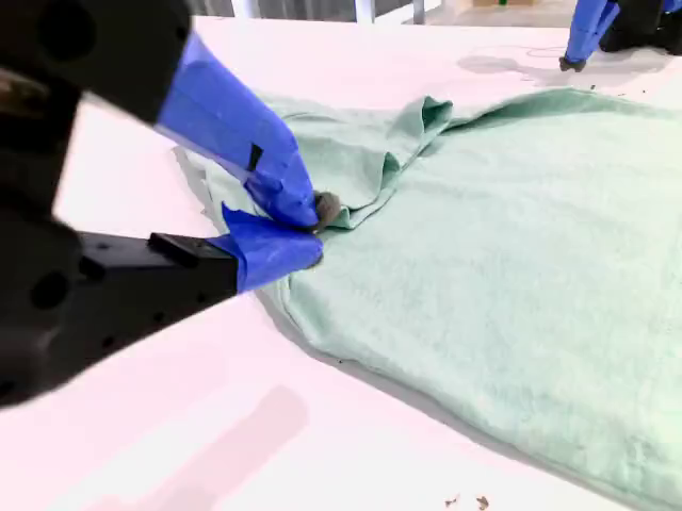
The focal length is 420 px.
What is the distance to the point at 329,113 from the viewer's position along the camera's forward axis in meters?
0.257

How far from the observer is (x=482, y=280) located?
0.138 meters

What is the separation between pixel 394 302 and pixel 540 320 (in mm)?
43

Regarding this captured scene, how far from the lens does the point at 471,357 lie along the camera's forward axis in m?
0.115

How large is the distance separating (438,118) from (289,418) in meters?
0.178

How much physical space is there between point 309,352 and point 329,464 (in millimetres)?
35

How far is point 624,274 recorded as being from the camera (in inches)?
5.27

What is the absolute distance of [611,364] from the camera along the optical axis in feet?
0.357

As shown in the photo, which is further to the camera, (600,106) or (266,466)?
(600,106)

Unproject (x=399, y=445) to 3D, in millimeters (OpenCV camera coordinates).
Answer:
(13, 45, 102)

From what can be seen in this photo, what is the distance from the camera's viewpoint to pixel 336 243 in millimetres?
162

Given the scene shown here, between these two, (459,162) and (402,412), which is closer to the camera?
(402,412)

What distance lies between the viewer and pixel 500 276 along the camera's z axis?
138 millimetres

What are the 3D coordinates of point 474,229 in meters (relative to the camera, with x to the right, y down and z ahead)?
(0.049, -0.012, 0.159)

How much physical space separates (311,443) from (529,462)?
2.03 inches

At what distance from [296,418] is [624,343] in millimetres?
92

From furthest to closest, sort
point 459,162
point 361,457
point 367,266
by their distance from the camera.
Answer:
point 459,162, point 367,266, point 361,457

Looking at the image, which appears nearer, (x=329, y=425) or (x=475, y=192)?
(x=329, y=425)

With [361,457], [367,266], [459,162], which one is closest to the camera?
[361,457]

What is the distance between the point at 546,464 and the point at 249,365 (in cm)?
8.2

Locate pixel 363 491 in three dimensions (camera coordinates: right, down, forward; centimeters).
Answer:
(0.4, 5.2, 9.5)

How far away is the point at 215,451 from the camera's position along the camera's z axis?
106mm

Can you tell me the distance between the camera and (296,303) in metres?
0.139
